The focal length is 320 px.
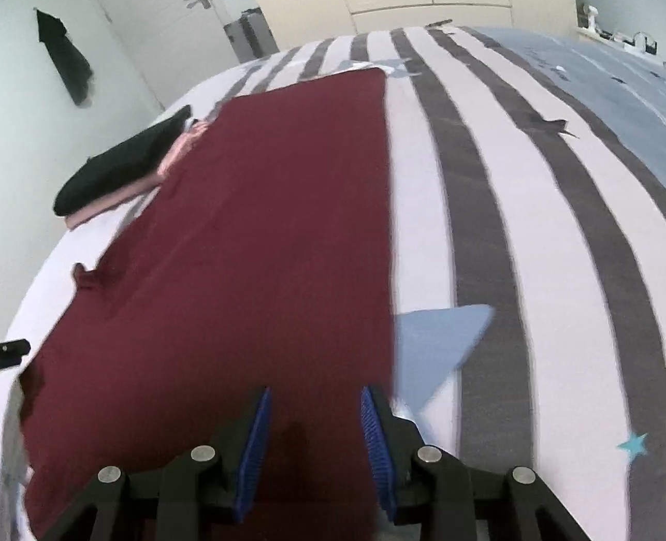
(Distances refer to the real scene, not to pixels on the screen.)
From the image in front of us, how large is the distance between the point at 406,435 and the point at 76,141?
2.31m

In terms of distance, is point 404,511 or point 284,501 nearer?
point 404,511

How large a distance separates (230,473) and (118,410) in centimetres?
16.5

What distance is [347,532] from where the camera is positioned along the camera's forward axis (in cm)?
10.4

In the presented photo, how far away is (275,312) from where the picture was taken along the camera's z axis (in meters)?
0.19

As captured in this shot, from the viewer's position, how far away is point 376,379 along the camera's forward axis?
0.15 m

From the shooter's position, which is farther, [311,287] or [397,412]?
[311,287]

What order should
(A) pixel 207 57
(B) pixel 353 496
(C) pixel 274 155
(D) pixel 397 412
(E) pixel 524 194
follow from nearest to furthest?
1. (B) pixel 353 496
2. (D) pixel 397 412
3. (E) pixel 524 194
4. (C) pixel 274 155
5. (A) pixel 207 57

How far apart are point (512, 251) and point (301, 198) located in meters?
0.17

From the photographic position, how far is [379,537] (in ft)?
0.33

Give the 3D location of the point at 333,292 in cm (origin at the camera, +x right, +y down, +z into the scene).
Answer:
(0.0, 1.3, 19.2)

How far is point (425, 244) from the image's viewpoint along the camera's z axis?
0.666 ft

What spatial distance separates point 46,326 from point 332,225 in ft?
1.31

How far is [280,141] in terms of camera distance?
351 millimetres

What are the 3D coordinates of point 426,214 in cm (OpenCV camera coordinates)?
(6.7, -4.1, 22.1)

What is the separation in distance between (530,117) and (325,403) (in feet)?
1.19

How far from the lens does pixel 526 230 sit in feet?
0.62

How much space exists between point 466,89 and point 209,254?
1.262 feet

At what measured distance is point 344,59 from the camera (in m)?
0.58

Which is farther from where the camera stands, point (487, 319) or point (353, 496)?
point (487, 319)

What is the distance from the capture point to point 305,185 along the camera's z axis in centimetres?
27.4

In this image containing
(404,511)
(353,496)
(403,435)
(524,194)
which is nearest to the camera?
(404,511)

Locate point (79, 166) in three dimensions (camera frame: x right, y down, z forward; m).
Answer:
(-1.573, -0.727, 1.482)
